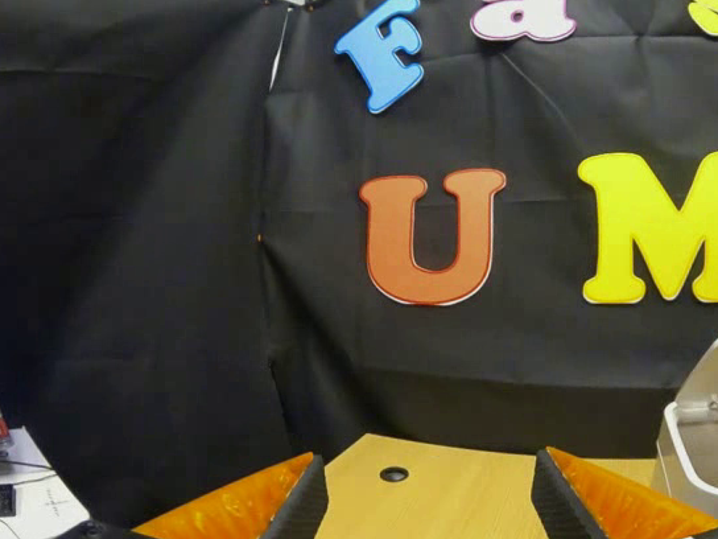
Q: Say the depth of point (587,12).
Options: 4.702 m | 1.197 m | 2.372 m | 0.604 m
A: 0.604 m
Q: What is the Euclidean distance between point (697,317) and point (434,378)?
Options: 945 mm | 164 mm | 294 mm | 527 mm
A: 527 mm
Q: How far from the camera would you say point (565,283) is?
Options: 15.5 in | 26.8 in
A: 26.8 in
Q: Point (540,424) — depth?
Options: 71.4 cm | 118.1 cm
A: 71.4 cm
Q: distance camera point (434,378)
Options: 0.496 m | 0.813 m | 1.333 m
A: 0.813 m
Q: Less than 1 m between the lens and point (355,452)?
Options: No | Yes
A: Yes
